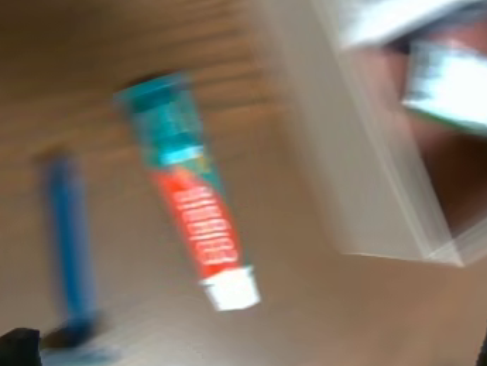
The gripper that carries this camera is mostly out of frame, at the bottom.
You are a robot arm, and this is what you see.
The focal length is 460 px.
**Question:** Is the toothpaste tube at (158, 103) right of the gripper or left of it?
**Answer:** Left for the toothpaste tube at (158, 103).

